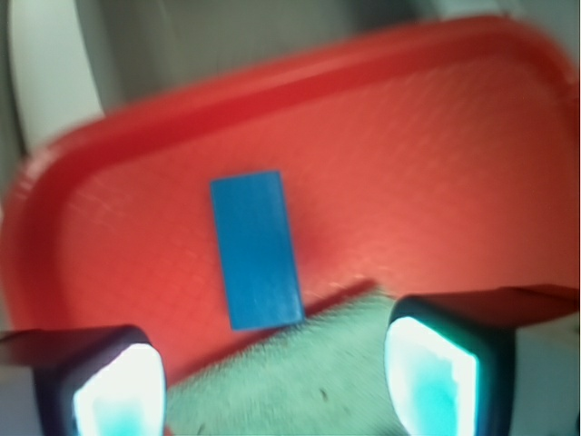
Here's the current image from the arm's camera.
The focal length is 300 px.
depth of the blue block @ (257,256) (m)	0.122
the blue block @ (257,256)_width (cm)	2.9
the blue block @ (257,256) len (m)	0.063
